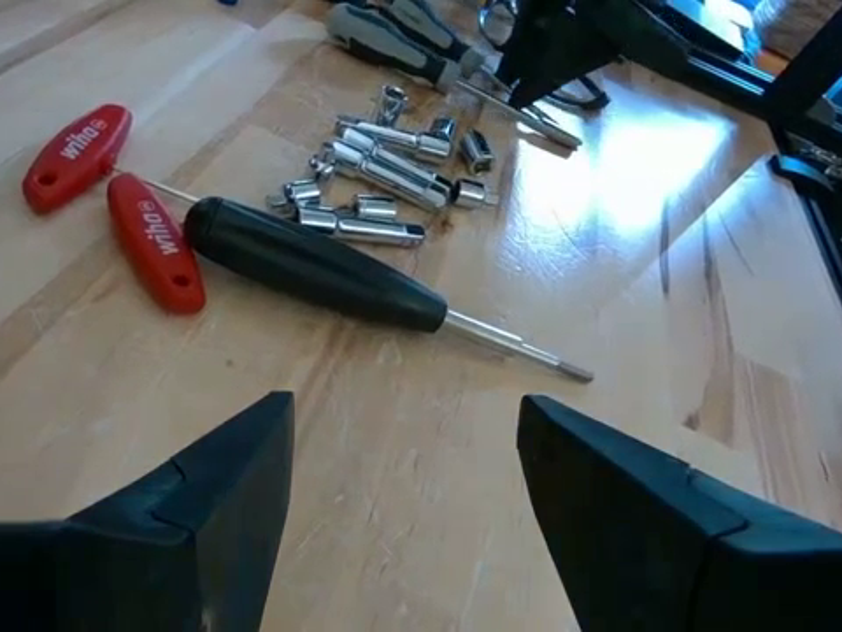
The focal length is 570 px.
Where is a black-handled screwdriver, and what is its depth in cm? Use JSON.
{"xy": [269, 248], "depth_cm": 23.8}
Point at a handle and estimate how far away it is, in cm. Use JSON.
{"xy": [362, 28], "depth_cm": 40.6}
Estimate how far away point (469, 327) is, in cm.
27.2
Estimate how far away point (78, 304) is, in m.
0.22
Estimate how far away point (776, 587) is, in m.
0.05
